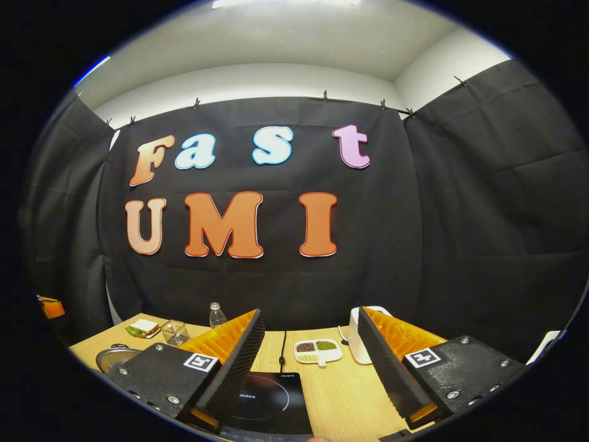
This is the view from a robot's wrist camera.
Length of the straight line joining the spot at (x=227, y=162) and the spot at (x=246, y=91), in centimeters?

About 68.0 cm.

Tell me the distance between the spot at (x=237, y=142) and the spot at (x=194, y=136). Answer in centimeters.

About 26.9 cm.

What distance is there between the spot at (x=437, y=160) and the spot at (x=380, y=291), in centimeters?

About 81.7 cm.

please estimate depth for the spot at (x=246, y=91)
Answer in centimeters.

About 100.9 cm.

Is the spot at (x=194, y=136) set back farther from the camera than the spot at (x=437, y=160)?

Yes.

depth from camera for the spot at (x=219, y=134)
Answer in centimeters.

About 88.5 cm.

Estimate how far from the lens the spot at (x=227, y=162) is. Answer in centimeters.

About 86.8 cm.

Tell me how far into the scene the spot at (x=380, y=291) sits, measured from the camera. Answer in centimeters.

About 85.3 cm.

